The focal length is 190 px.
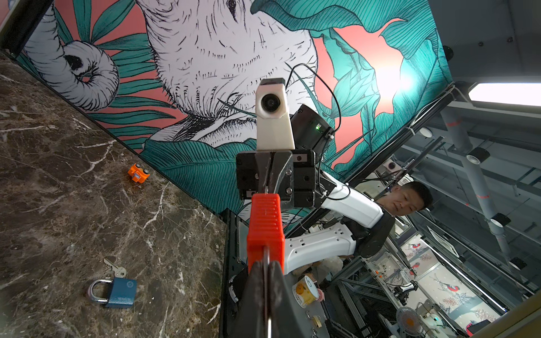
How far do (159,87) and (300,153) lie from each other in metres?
0.530

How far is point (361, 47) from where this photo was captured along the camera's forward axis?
0.606 meters

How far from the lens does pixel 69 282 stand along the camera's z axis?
261 mm

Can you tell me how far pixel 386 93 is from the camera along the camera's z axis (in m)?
0.675

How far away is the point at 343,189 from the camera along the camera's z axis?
0.378 meters

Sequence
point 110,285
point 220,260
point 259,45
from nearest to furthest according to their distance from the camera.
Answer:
point 110,285 < point 220,260 < point 259,45

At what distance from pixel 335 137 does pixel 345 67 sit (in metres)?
0.223

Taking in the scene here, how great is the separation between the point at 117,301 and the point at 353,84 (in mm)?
774

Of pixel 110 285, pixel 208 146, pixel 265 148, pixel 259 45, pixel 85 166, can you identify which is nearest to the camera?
pixel 265 148

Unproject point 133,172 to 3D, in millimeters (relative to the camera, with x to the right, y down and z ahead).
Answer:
(-324, 22, 468)

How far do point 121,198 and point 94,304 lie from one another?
203mm

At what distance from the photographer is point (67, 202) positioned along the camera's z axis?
328 millimetres

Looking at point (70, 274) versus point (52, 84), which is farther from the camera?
point (52, 84)

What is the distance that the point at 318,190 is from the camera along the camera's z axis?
34.0cm

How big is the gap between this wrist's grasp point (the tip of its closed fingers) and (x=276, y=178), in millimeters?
99

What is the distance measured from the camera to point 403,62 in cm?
64.2

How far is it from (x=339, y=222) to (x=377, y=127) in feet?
1.485

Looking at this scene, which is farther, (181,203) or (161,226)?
(181,203)

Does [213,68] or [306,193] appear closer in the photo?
[306,193]

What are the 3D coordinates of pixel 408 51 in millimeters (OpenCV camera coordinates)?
(480, -348, 631)

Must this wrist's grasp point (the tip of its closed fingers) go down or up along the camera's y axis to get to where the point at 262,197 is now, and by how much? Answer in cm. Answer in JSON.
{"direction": "up", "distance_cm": 2.8}

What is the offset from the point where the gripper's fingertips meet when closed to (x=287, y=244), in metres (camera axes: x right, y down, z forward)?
(0.054, 0.127, 0.351)

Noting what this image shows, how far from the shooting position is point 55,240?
0.280 m

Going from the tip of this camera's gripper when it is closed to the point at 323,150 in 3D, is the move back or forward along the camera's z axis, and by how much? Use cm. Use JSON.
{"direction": "forward", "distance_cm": 22.7}

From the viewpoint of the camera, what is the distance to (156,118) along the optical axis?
1.972 ft

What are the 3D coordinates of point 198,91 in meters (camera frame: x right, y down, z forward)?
(-0.207, -0.208, 0.592)

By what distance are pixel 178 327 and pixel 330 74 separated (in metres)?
0.716
